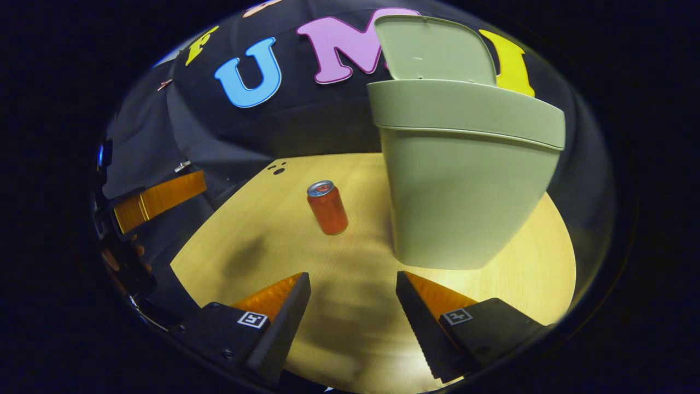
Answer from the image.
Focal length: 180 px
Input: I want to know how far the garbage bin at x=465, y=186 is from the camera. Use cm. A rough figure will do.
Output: 13 centimeters
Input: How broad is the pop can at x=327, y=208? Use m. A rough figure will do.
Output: 0.06 meters
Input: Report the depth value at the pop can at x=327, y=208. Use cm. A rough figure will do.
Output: 32 centimeters
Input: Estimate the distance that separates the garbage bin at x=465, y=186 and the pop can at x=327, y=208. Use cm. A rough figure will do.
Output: 23 centimeters
